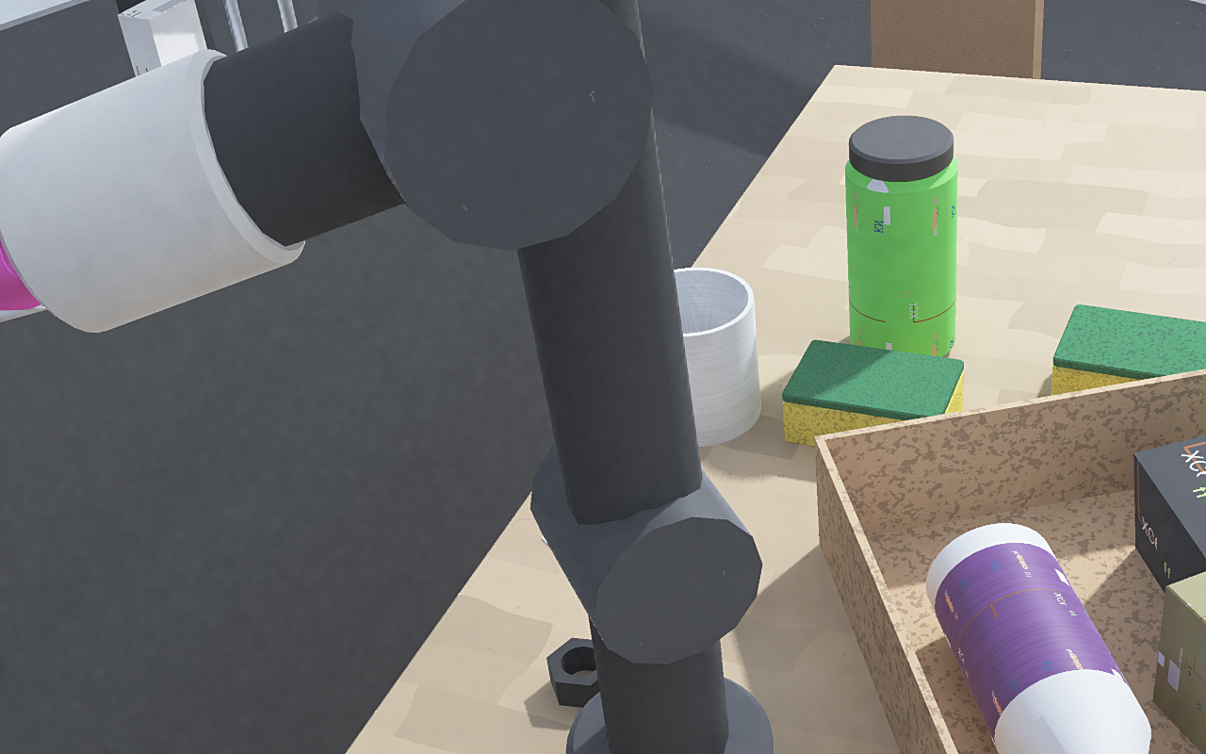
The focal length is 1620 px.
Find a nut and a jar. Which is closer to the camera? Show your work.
Nut: at (572, 663), depth ≈ 84.1 cm
Jar: at (902, 235), depth ≈ 97.5 cm
Depths: 84.1 < 97.5
Answer: nut
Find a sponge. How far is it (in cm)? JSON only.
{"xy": [866, 389], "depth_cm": 96.0}
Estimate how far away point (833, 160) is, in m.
1.280
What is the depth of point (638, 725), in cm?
71.4
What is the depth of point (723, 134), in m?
3.197
